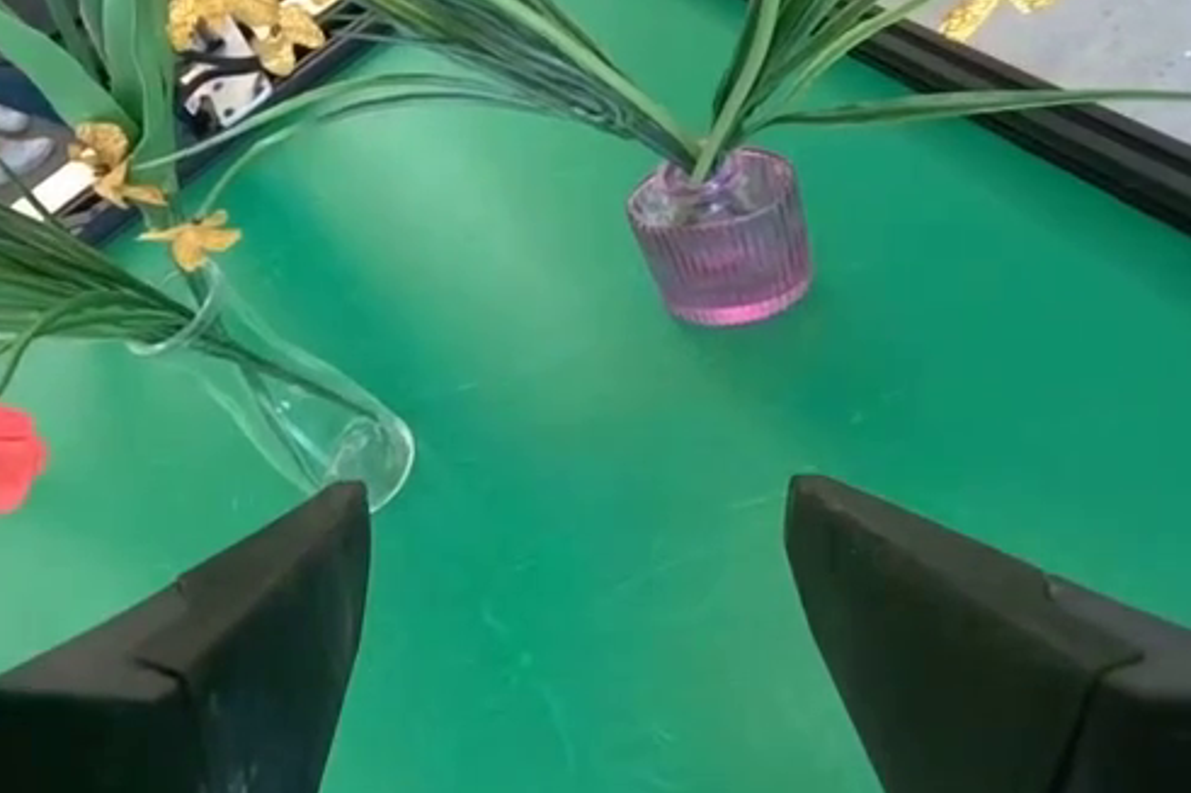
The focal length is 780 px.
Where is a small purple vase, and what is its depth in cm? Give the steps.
Location: (721, 241)
Edges: (647, 258), (805, 222)
Apparent size = √((805 − 647)² + (258 − 222)²) = 162 px
Actual size ≈ 6.6 cm
Depth = focal length × actual size / apparent size = 780 × 6.6 / 162 = 31.8 cm
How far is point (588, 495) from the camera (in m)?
0.347
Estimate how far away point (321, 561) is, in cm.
8.2
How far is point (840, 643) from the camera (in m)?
0.091
